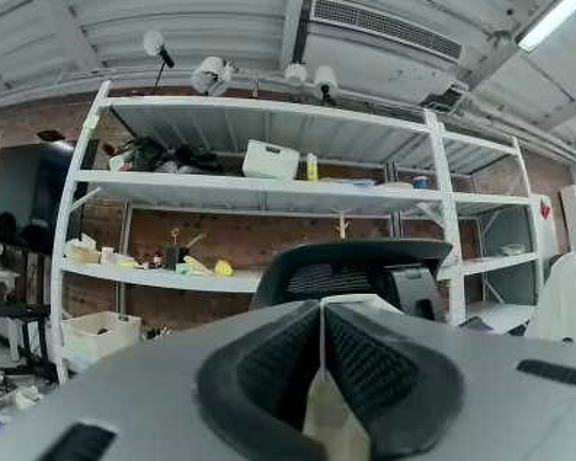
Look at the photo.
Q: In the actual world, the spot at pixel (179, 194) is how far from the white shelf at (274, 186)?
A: 0.51 m
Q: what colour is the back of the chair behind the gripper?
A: Black
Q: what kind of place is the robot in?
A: It looks like a workshop or lab with storage racks against a brick wall.
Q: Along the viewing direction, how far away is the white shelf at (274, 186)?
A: 0.92 m
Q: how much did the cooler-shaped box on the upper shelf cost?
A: Can't tell its price from a photo.
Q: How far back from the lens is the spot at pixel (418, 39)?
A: 1.03 m
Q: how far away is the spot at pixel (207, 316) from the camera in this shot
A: 1.45 m
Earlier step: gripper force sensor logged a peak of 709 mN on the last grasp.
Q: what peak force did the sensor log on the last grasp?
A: It logged a peak of 709 mN.
